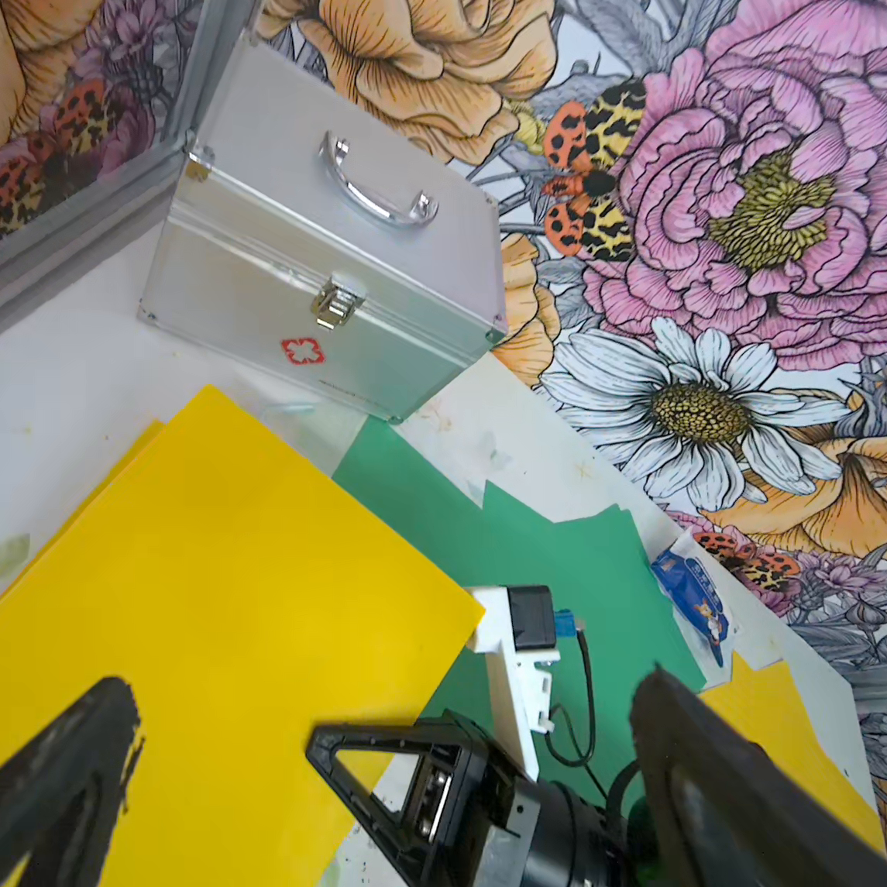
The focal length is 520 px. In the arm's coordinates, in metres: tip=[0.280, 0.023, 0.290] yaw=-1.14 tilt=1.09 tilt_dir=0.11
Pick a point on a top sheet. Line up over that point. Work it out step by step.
Top sheet: pixel (210, 591)
Going straight down, the gripper lands at: (164, 728)
Offset right in the picture ≈ 0.009 m
Offset up in the picture ≈ 0.058 m
Picture right, in the arm's axes = (cos(yaw), sin(yaw)) = (cos(-1.14), sin(-1.14)) = (0.418, -0.909)
Picture up, in the arm's axes = (-sin(yaw), cos(yaw)) = (0.909, 0.418)
Move = offset right × picture right + offset up × picture up = 0.009 × (0.418, -0.909) + 0.058 × (0.909, 0.418) = (0.056, 0.016) m
New position = tip + move = (0.280, 0.023) + (0.056, 0.016) = (0.336, 0.039) m
Distance to move = √(0.056² + 0.016²) = 0.058 m
Lined up already (within 0.02 m)? 0.058 ≥ 0.02, so no
